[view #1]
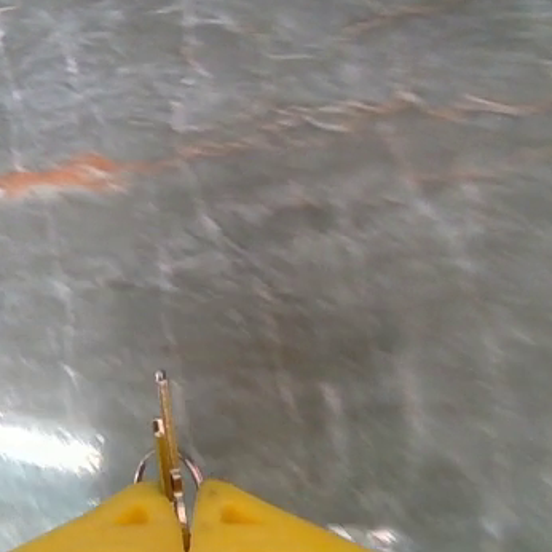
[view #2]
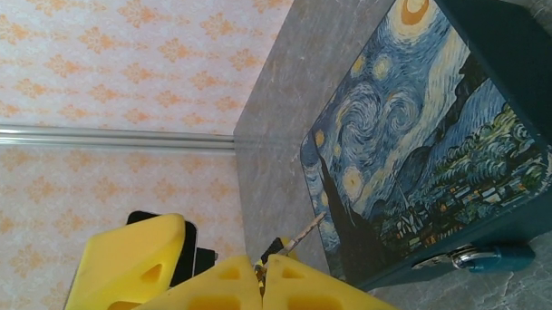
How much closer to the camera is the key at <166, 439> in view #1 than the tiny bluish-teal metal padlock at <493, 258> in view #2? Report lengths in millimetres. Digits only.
81

